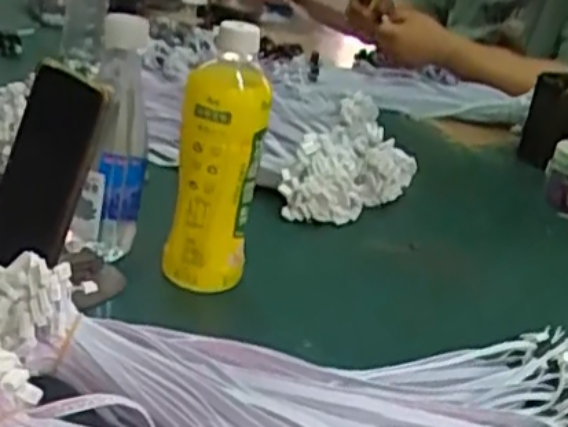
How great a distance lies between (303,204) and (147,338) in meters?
0.305

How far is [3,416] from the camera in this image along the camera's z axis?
39.9 cm

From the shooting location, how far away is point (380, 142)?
0.831 m

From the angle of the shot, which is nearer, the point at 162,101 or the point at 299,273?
the point at 299,273

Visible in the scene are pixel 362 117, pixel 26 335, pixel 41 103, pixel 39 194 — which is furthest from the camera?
pixel 362 117

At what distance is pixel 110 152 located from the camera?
62.8 cm

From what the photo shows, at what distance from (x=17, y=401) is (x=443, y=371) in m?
0.285

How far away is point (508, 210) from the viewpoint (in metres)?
0.881

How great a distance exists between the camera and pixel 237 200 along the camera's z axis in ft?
1.990

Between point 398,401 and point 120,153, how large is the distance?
0.948 ft

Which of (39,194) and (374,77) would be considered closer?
(39,194)

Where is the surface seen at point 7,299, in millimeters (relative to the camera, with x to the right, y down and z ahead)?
(-157, 49, 458)

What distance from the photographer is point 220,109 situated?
0.566 meters

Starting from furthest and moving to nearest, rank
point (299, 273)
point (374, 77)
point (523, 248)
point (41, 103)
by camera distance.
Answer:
point (374, 77)
point (523, 248)
point (299, 273)
point (41, 103)

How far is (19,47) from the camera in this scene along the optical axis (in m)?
1.239

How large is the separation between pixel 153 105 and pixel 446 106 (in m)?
0.416

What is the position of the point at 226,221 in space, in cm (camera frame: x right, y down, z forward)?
(-4.4, 0.6, 61.0)

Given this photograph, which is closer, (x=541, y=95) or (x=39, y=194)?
(x=39, y=194)

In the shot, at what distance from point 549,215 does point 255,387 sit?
1.684ft

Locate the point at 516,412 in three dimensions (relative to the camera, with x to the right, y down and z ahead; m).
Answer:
(0.148, 0.127, 0.522)

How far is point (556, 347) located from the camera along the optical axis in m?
0.562

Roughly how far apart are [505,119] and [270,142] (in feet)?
1.416

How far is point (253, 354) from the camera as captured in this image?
0.515 metres
